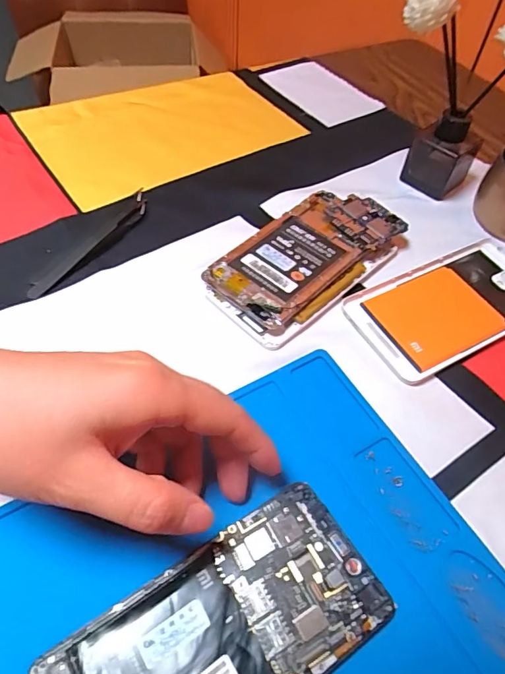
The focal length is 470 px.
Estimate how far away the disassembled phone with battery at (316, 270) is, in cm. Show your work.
Edges: (230, 318), (376, 201)
True size across the line of sight ≈ 13.7 cm
Size in pixels = √((376 - 230)² + (318 - 201)²) = 187 px
Depth = focal length × true size / size in pixels = 470 × 13.7 / 187 = 34.4 cm
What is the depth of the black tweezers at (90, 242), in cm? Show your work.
Edges: (27, 296), (147, 200)
True size across the line of sight ≈ 11.6 cm
Size in pixels = √((147 - 27)² + (296 - 200)²) = 154 px
Depth = focal length × true size / size in pixels = 470 × 11.6 / 154 = 35.4 cm
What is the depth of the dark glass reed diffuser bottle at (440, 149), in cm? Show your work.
Edges: (469, 116), (428, 197)
True size across the line of sight ≈ 7.6 cm
Size in pixels = √((469 - 428)² + (197 - 116)²) = 91 px
Depth = focal length × true size / size in pixels = 470 × 7.6 / 91 = 39.3 cm
